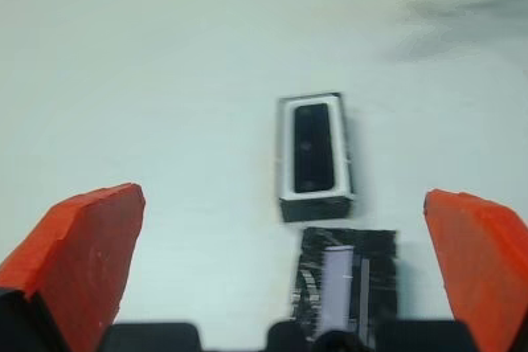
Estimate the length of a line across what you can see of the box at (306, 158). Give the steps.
Real size ~ 5.3 cm
Edge pixels: (276, 161), (349, 154)
Size in pixels = sqrt((349 - 276)**2 + (161 - 154)**2) = 73 px
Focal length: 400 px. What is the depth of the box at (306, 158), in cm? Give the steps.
Depth = focal length * real size / size in pixels = 400 * 5.3 / 73 = 29.0 cm
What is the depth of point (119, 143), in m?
0.366
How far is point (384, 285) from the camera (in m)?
0.219
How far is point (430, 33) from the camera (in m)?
0.403
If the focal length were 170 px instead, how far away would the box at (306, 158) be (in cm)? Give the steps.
Depth = focal length * real size / size in pixels = 170 * 5.3 / 73 = 12.3 cm
